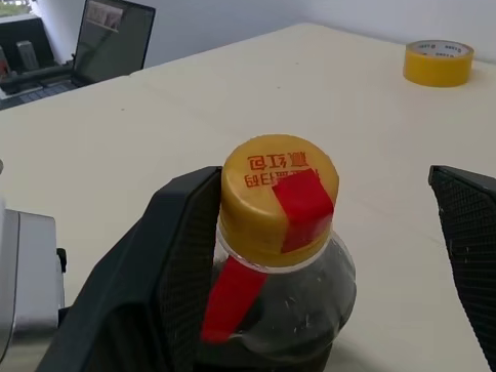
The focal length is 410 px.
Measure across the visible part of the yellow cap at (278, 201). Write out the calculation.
Actual size ≈ 3.3 cm
Opposite edges: (277, 267), (281, 134)
Size in the image = √((281 - 277)² + (267 - 134)²) = 133 px
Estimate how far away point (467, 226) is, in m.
0.09
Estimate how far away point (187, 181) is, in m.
0.09
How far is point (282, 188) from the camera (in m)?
0.09
